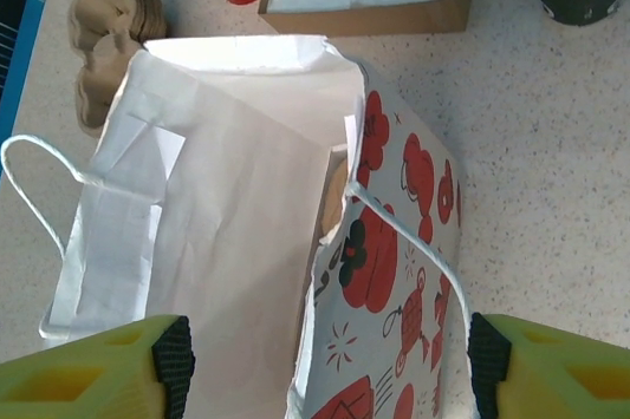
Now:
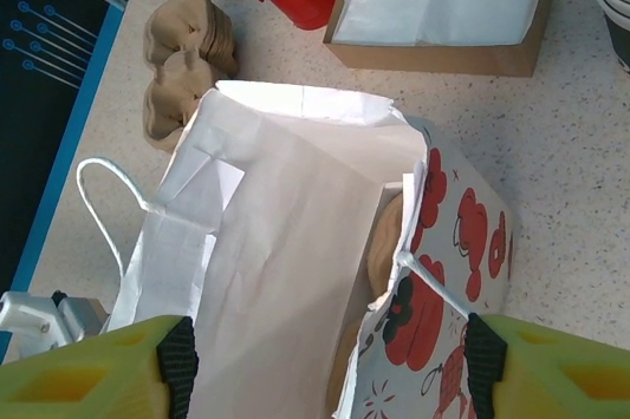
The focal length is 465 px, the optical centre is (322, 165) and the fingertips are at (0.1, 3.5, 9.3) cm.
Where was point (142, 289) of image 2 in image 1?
[86, 266]
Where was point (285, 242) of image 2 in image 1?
[235, 210]
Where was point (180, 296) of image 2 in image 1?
[128, 271]
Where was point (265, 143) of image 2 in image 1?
[204, 108]
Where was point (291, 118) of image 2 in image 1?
[227, 75]
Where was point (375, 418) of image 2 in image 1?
[339, 360]
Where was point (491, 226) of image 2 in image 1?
[437, 172]
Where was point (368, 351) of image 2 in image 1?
[324, 291]
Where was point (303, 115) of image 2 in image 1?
[239, 67]
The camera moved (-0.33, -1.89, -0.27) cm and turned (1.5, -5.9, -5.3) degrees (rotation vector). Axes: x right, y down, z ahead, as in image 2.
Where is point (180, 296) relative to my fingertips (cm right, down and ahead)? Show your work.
Match in image 1: (128, 271)
Lens distortion: small
Corrected for the turn = (128, 271) rotated by (-1.5, 5.9, 5.3) degrees = (172, 264)
Parallax in y = 264 - 296 = -32 px
Pixels from centre = 264 - 165 = 99 px
Depth = (focal length * move down - pixels from centre * move ahead) / parallax = (465 * (-1.89) - 99 * (-0.27)) / (-32) = (-878.85 - (-26.73)) / (-32) = -852.12 / (-32) = 26.6 cm
Right of the camera = (x - centre x) * depth / focal length = (180 - 322) * 26.6 / 465 = -8.1 cm
Down from the camera = (y - centre y) * depth / focal length = (296 - 165) * 26.6 / 465 = 7.5 cm
Offset = (right, down, depth) - fingertips = (-8.1, 7.5, 26.6) - (0.1, 3.5, 9.3) = (-8.2, 4.0, 17.3) cm
Between the fingers? no
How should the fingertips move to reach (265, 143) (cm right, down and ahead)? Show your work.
Match in image 1: (204, 108)
Lens distortion: small
Corrected for the turn = (204, 108) rotated by (-1.5, 5.9, 5.3) degrees = (259, 113)
Parallax in y = 113 - 143 = -30 px
Pixels from centre = 113 - 165 = -52 px
Depth = (focal length * move down - pixels from centre * move ahead) / parallax = (465 * (-1.89) - (-52) * (-0.27)) / (-30) = (-878.85 - 14.04) / (-30) = -892.89 / (-30) = 29.8 cm
Right of the camera = (x - centre x) * depth / focal length = (265 - 322) * 29.8 / 465 = -3.7 cm
Down from the camera = (y - centre y) * depth / focal length = (143 - 165) * 29.8 / 465 = -1.4 cm
Offset = (right, down, depth) - fingertips = (-3.7, -1.4, 29.8) - (0.1, 3.5, 9.3) = (-3.8, -4.9, 20.5) cm
Between the fingers? no
